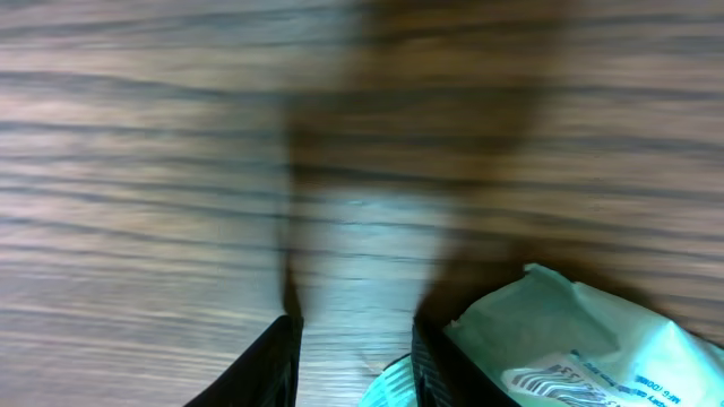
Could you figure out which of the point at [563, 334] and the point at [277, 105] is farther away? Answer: The point at [563, 334].
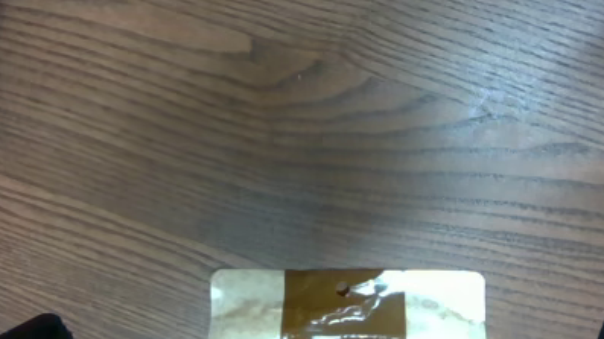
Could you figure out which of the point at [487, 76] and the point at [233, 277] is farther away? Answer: The point at [233, 277].
